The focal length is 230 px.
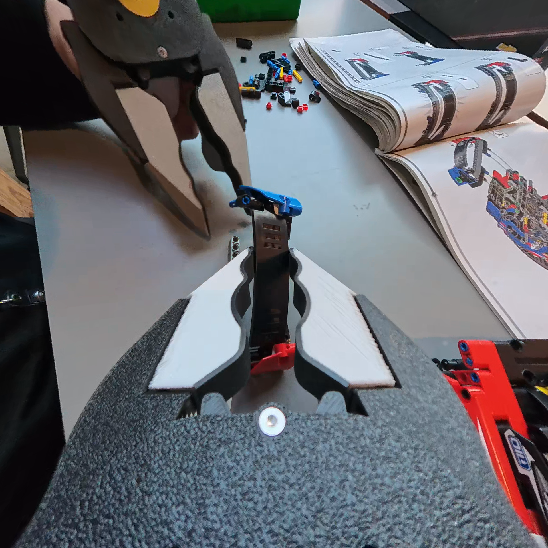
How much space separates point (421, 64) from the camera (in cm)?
29.6

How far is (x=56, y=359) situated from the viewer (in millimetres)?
156

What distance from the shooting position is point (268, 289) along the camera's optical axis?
0.465 ft

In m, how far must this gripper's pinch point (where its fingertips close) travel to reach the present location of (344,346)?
0.09

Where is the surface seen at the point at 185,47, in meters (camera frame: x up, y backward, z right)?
(0.147, -0.149, -0.057)

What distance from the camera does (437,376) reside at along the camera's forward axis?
0.07 m

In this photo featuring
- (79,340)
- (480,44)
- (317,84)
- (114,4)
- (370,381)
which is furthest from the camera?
(480,44)

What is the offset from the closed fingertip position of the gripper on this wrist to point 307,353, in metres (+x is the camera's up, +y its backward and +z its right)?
(-0.039, 0.081, 0.011)

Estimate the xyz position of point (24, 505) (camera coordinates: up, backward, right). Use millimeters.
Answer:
(-171, -170, -184)

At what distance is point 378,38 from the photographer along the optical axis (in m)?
0.37

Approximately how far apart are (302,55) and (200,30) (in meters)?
0.24

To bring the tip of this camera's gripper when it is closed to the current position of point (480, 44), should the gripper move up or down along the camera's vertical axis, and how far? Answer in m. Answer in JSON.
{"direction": "up", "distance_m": 0.346}

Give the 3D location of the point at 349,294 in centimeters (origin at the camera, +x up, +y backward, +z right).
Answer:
(-0.9, -9.7, 3.2)

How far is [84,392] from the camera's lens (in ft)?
0.49

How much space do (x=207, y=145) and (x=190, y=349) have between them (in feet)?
0.64

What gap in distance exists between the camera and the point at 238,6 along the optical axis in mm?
357

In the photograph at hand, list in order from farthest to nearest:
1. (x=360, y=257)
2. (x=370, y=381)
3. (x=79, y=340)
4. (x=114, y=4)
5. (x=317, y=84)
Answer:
1. (x=317, y=84)
2. (x=360, y=257)
3. (x=79, y=340)
4. (x=114, y=4)
5. (x=370, y=381)

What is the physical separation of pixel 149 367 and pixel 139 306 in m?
0.13

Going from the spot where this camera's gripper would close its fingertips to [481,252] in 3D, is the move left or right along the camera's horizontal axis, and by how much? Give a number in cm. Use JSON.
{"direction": "right", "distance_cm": 18.9}

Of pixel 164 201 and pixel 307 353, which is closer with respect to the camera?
pixel 307 353

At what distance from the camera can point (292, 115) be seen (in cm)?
28.4

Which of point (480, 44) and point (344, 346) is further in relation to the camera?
point (480, 44)

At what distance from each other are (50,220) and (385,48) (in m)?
0.50

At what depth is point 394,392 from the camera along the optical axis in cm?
6.2

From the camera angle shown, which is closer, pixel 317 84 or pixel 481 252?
pixel 481 252

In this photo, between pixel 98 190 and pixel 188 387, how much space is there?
238 mm

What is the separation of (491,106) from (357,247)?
0.714 ft
